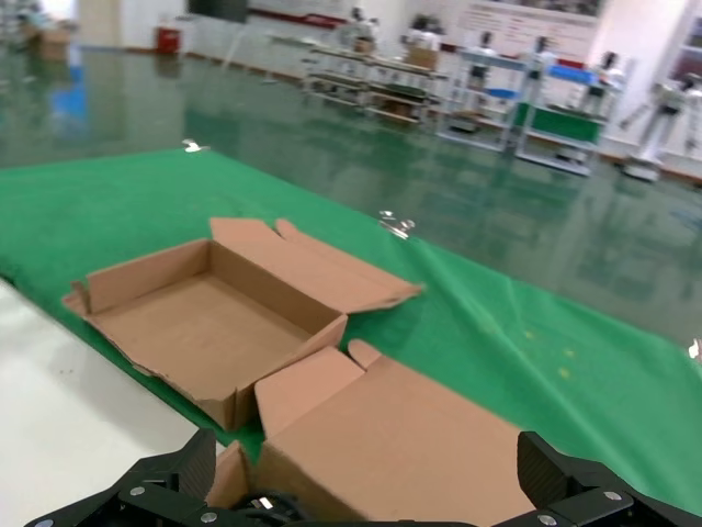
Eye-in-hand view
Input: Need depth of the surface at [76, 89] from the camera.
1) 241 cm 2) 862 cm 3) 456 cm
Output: 3
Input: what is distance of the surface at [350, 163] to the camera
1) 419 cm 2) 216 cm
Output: 1
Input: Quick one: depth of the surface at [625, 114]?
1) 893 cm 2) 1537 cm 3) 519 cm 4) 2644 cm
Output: 3
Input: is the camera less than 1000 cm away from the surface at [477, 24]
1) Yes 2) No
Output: 1
